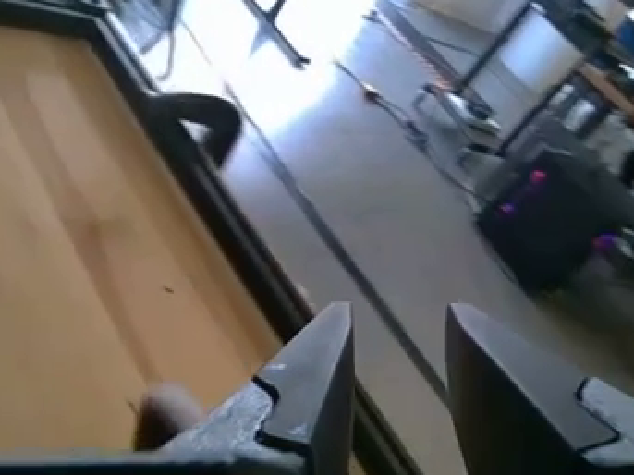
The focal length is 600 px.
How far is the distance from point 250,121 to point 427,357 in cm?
116.5

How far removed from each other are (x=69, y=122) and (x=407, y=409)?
1.555 metres

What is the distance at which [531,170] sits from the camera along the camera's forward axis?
279.5 cm

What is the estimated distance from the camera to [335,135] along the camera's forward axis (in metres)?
2.778

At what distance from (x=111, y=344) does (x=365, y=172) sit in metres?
2.410

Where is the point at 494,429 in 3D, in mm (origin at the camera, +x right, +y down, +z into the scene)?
(24, 26, 80)

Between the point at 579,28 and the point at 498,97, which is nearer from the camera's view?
the point at 579,28

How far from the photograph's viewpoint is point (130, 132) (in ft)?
1.449

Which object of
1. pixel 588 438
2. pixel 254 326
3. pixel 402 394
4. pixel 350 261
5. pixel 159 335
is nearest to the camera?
pixel 588 438

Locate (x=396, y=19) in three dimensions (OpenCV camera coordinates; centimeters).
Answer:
(62.6, -170.8, 465.1)

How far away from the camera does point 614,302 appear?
302.4 cm

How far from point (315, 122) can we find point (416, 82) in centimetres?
149.3

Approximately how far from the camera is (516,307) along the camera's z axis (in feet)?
8.515

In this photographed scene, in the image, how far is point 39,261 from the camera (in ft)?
1.062

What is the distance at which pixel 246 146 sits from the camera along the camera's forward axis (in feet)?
7.452

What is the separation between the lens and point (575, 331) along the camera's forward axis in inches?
107.16

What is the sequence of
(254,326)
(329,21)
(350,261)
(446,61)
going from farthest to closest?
(446,61)
(329,21)
(350,261)
(254,326)

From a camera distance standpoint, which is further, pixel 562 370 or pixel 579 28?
pixel 579 28

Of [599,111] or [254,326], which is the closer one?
[254,326]

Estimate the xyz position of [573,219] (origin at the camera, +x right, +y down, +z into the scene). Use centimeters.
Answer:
(116.3, -8.4, 265.9)

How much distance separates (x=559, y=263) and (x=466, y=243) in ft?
1.399

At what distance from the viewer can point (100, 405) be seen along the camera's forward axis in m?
0.286

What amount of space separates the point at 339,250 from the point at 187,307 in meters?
1.783
